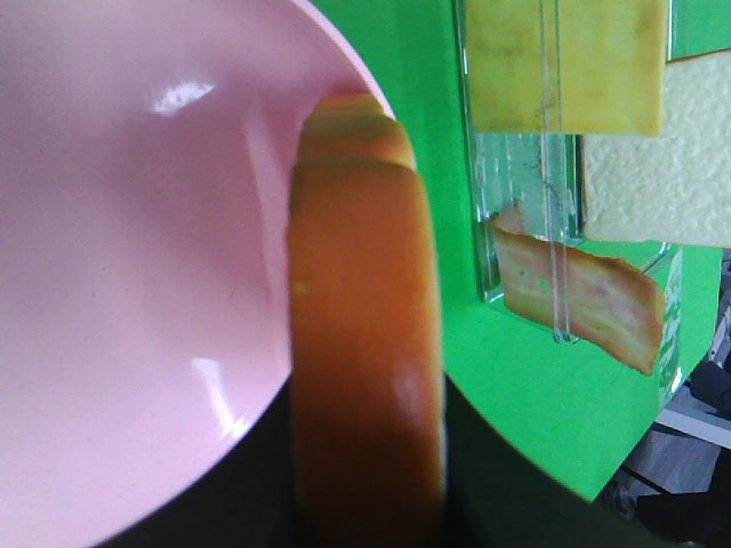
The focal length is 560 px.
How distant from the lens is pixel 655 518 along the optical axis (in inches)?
76.04

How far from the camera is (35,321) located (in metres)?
0.15

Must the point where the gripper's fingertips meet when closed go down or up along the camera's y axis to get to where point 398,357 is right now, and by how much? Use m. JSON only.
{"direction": "up", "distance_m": 0.019}

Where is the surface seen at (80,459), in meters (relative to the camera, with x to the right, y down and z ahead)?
(-0.081, 0.060, 0.162)

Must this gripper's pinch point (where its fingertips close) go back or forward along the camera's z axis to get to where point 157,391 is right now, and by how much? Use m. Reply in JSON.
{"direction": "forward", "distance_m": 0.054}

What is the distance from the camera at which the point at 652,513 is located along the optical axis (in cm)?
195.6

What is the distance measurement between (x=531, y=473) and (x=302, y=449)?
0.03m

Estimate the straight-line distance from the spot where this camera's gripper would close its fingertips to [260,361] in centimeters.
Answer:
8.6

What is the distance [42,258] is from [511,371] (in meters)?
0.26

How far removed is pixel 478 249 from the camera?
0.29 m

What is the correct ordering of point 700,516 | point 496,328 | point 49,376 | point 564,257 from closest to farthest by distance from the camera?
point 49,376 → point 564,257 → point 496,328 → point 700,516

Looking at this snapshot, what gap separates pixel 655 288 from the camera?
0.21 metres

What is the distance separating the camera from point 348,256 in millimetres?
66

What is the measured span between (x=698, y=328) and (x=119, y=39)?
589 mm

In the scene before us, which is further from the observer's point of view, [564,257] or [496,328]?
[496,328]

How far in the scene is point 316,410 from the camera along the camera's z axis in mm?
66

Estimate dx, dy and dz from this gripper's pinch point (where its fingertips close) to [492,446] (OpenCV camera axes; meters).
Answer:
(0.019, -0.003, -0.038)

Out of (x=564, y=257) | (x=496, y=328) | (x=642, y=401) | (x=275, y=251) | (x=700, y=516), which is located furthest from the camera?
(x=700, y=516)

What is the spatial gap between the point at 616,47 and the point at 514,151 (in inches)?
2.32

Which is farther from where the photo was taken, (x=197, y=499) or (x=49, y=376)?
(x=49, y=376)

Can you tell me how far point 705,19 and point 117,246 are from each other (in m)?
0.47

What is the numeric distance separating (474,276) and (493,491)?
224 mm

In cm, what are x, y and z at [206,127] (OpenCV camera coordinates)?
(-4.7, -3.6, 16.9)

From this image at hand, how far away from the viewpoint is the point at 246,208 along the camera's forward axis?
0.606ft

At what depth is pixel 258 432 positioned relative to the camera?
0.09 m

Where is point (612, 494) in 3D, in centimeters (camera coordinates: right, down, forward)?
(90.6, 89.4, 206.7)

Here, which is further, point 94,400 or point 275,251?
point 275,251
